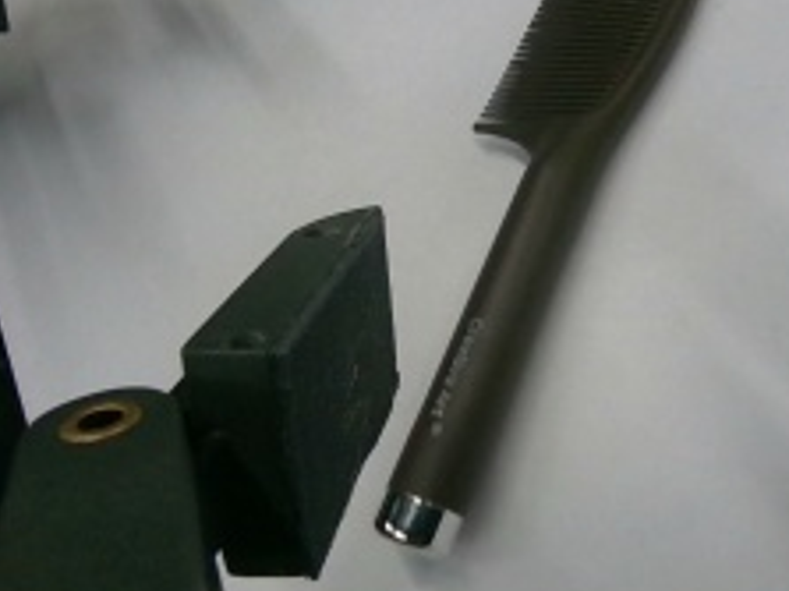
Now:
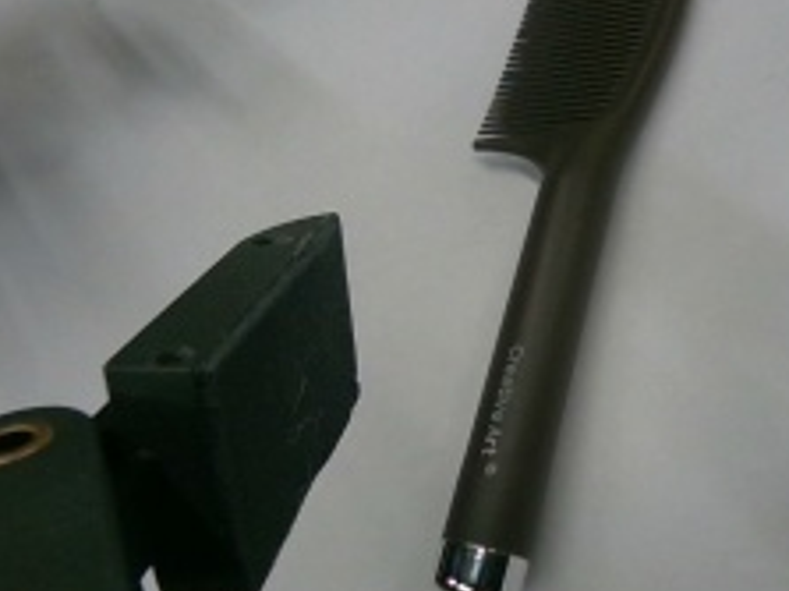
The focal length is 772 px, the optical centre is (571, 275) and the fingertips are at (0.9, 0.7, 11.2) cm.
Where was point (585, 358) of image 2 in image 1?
[546, 336]
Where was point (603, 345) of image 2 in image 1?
[564, 325]
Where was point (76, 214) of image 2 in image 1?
[116, 163]
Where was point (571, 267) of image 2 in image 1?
[540, 250]
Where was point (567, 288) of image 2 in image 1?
[534, 270]
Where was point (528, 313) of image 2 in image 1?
[494, 290]
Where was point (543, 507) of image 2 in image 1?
[486, 469]
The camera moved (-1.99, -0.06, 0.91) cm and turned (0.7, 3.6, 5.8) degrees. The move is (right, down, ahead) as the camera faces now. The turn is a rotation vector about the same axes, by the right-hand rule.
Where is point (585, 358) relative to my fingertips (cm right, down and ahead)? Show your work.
Same point in image 1: (546, 336)
Lens distortion: small
Corrected for the turn = (546, 336) rotated by (-0.7, -3.6, -5.8) degrees = (504, 350)
Disparity in x = 504 - 585 = -81 px
Pixels from centre = 504 - 571 = -67 px
Depth = (focal length * move right - pixels from centre * move ahead) / disparity = (772 * (-1.99) - (-67) * 0.91) / (-81) = (-1536.28 - (-60.97)) / (-81) = -1475.31 / (-81) = 18.2 cm
Right of the camera = (x - centre x) * depth / focal length = (585 - 571) * 18.2 / 772 = 0.3 cm
Down from the camera = (y - centre y) * depth / focal length = (358 - 275) * 18.2 / 772 = 2.0 cm
Offset = (right, down, depth) - fingertips = (0.3, 2.0, 18.2) - (0.9, 0.7, 11.2) = (-0.6, 1.3, 7.0) cm
Would the fingertips close on that exact spot? no
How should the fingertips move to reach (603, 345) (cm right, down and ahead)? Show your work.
Same point in image 1: (564, 325)
Lens distortion: small
Corrected for the turn = (564, 325) rotated by (-0.7, -3.6, -5.8) degrees = (521, 338)
Disparity in x = 521 - 603 = -82 px
Pixels from centre = 521 - 571 = -50 px
Depth = (focal length * move right - pixels from centre * move ahead) / disparity = (772 * (-1.99) - (-50) * 0.91) / (-82) = (-1536.28 - (-45.5)) / (-82) = -1490.78 / (-82) = 18.2 cm
Right of the camera = (x - centre x) * depth / focal length = (603 - 571) * 18.2 / 772 = 0.8 cm
Down from the camera = (y - centre y) * depth / focal length = (345 - 275) * 18.2 / 772 = 1.7 cm
Offset = (right, down, depth) - fingertips = (0.8, 1.7, 18.2) - (0.9, 0.7, 11.2) = (-0.1, 1.0, 7.0) cm
Would the fingertips close on that exact spot? no
